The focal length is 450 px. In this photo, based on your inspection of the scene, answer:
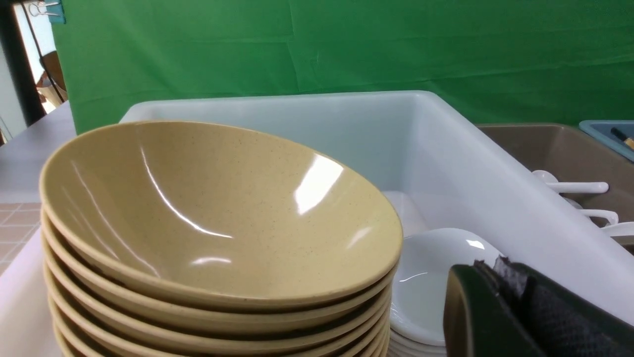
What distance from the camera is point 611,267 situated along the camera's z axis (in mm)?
302

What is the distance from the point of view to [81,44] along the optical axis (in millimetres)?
654

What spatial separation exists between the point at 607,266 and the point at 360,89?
466mm

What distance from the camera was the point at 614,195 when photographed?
1.967 feet

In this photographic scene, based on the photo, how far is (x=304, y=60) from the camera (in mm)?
678

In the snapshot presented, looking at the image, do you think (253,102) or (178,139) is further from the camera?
(253,102)

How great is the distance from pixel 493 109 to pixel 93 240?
0.636 meters

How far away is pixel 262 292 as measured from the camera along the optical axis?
345 mm

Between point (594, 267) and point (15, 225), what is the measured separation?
0.643 metres

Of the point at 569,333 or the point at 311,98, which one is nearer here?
the point at 569,333

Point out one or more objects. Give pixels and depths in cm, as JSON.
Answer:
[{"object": "plates", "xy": [436, 277], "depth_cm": 42.4}]

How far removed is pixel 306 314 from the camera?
21.6 centimetres

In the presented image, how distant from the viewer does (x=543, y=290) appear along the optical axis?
0.325 feet

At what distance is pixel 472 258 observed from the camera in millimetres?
420

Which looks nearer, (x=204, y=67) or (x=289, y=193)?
(x=289, y=193)

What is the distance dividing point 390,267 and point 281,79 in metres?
0.487

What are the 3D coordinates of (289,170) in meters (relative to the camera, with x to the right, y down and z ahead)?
(-0.025, -0.012, 0.379)

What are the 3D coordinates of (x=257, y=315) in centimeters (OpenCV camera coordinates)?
(-2.8, 6.0, 20.5)
